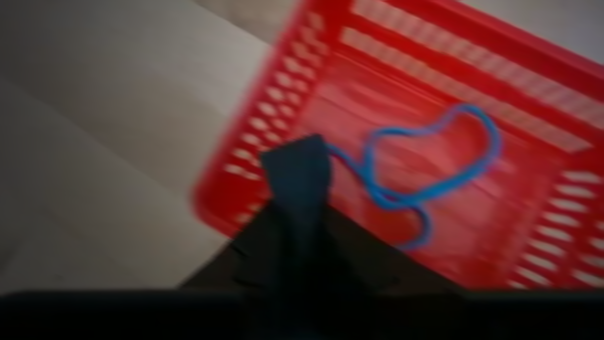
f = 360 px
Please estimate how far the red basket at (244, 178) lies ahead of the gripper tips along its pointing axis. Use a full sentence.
The forward offset of the red basket at (244, 178) from the gripper's fingertips along the approach axis is 4.4 cm.

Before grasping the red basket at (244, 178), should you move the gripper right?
no

